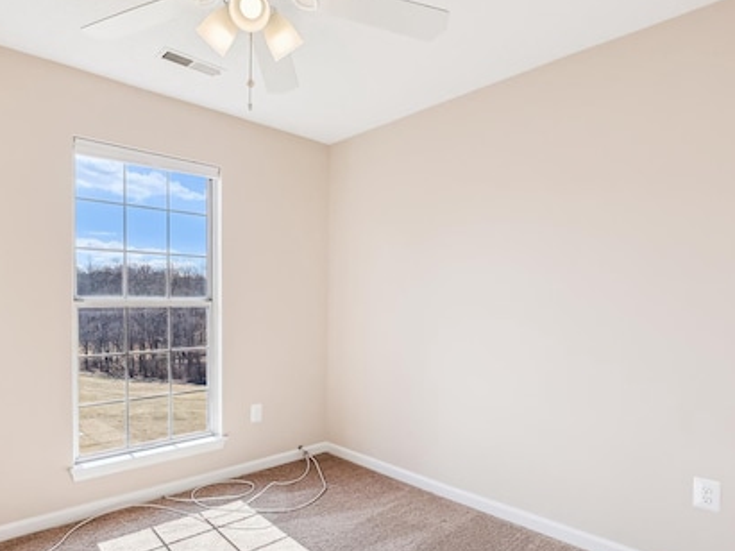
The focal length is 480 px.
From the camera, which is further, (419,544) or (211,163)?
(211,163)

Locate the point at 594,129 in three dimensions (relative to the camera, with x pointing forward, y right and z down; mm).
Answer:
(2460, 1077, -694)

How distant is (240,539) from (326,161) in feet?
8.77

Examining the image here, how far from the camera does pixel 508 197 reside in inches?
108

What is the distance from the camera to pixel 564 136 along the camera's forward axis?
255 cm

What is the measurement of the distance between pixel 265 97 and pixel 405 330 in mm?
1702

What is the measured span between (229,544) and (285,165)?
96.7 inches

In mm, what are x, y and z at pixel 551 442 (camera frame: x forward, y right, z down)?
(2521, 932, 865)

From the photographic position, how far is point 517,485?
264 centimetres

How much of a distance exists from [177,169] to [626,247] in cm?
250

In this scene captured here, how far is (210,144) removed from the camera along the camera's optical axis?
9.99ft

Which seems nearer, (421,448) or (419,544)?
(419,544)

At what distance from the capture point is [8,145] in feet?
7.33

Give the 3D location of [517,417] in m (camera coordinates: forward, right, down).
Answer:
(2.65, 0.80, 0.78)

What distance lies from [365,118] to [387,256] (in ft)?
3.06

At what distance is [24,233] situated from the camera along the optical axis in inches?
89.6

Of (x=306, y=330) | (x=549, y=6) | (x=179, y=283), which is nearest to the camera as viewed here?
(x=549, y=6)

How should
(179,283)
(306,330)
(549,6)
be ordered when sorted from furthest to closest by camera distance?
1. (306,330)
2. (179,283)
3. (549,6)

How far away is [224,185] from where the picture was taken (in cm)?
312

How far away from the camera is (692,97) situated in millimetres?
2194

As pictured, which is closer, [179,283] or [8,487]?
[8,487]

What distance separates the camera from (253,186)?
10.7 ft

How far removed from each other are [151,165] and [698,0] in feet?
9.04
